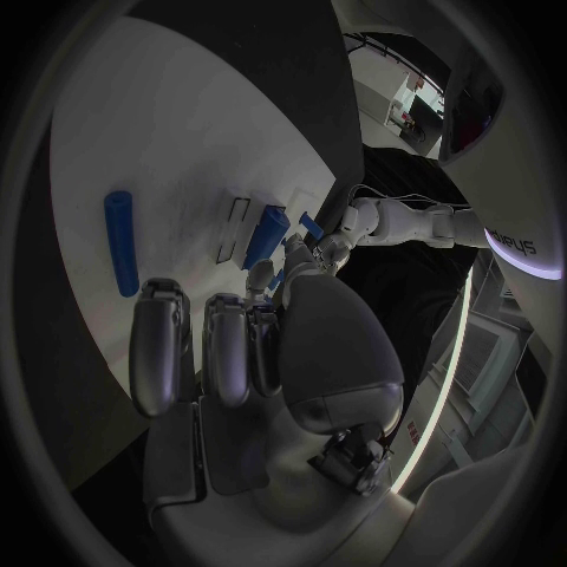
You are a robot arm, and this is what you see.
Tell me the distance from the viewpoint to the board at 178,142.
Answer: ~6.5 cm
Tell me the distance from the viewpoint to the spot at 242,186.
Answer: ~12.7 cm
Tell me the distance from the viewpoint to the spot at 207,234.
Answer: ~12.6 cm
